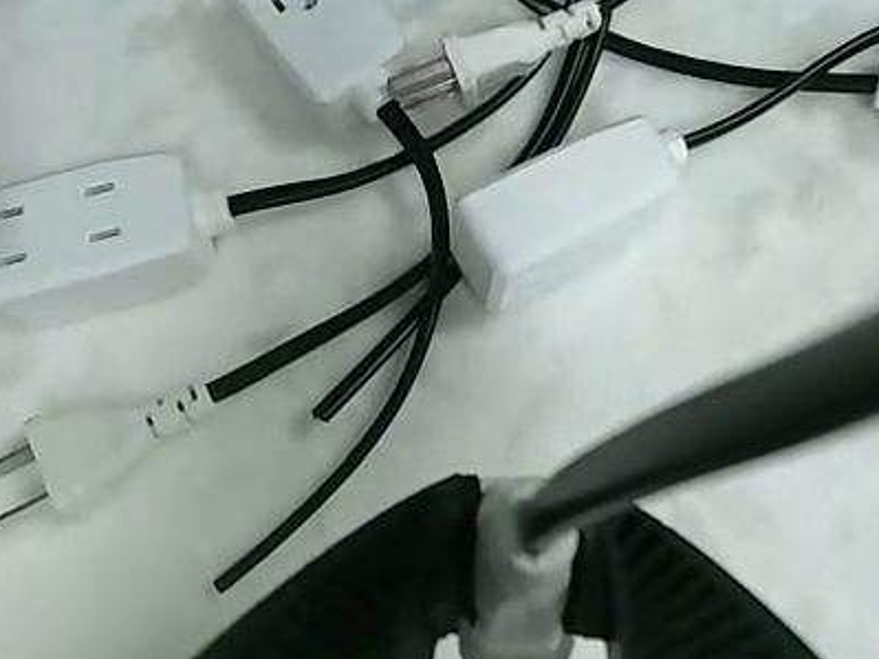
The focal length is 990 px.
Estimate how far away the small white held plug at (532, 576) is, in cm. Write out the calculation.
True size: about 1.2 cm
Endpoints: (475, 573), (570, 579)
Size in the image = sqrt((570 - 475)^2 + (579 - 573)^2) = 95 px
Distance = focal length * true size / size in the image = 990 * 1.2 / 95 = 12.5 cm
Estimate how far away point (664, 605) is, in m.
0.11
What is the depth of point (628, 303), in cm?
23.2
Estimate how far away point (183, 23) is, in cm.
26.0
